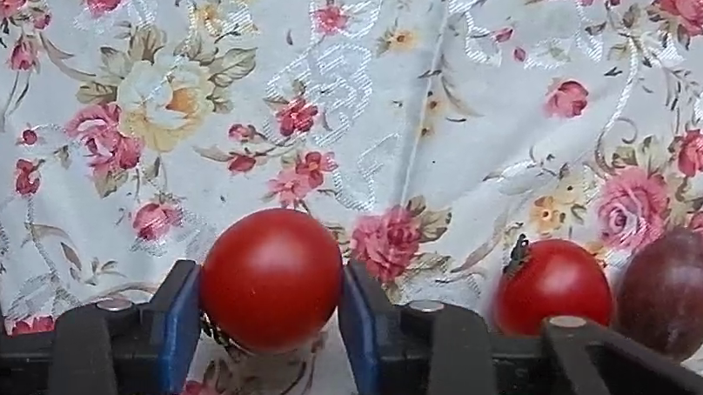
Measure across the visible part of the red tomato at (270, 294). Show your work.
Physical size ≈ 3.3 cm
Edge pixels: (268, 352), (274, 209)
Size in the image = √((274 − 268)² + (352 − 209)²) = 143 px
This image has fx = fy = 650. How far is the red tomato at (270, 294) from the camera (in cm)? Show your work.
Depth = focal length × physical size ÷ size in the image = 650 × 3.3 ÷ 143 = 15.0 cm
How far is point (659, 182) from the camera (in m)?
0.183
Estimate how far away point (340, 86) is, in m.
0.195
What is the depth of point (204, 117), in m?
0.195
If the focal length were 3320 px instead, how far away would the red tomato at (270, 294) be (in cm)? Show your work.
Depth = focal length × physical size ÷ size in the image = 3320 × 3.3 ÷ 143 = 76.6 cm
